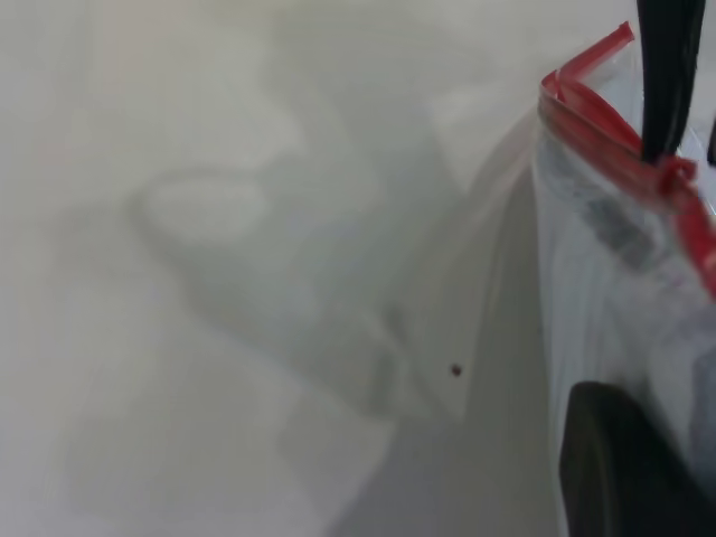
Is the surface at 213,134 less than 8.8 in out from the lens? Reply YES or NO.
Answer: NO
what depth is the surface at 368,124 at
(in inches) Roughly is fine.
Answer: Roughly 12 in
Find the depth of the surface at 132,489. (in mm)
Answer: Roughly 211 mm
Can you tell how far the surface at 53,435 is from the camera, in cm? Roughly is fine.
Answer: Roughly 22 cm
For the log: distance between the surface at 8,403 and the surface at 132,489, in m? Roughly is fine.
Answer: Roughly 0.05 m
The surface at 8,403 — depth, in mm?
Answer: Roughly 218 mm
